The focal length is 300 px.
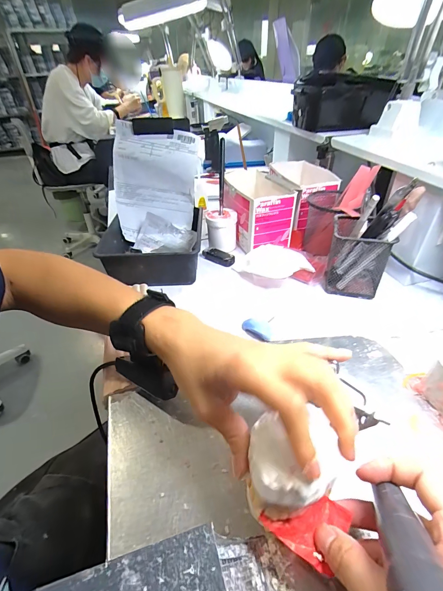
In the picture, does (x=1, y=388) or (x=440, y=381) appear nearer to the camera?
(x=440, y=381)

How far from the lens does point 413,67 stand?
0.459m

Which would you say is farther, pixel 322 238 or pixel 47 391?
pixel 47 391

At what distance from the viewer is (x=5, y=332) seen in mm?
1465

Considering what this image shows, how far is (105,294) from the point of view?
28.2cm

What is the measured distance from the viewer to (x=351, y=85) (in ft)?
1.752

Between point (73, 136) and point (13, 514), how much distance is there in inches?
83.25

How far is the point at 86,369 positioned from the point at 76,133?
1469mm

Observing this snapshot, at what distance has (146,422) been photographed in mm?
295

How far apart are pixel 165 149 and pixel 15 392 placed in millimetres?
1437

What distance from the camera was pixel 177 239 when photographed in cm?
55.4

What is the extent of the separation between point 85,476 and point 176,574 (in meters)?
0.364

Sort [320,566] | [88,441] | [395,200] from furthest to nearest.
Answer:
[88,441] > [395,200] > [320,566]

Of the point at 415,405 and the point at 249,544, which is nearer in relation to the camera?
the point at 249,544

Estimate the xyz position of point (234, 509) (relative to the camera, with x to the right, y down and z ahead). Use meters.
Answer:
(0.010, 0.170, 0.233)

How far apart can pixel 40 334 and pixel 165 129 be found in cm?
141.0

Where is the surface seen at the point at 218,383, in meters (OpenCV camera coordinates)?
(-0.002, 0.064, 0.213)

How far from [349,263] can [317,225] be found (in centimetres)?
12.7

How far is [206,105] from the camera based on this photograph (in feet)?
4.287

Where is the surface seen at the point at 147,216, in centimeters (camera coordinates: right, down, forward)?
(-13.5, -14.5, 54.6)

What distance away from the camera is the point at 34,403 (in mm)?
1405

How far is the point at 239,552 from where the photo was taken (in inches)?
7.85

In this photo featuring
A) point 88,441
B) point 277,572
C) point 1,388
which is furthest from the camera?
point 1,388
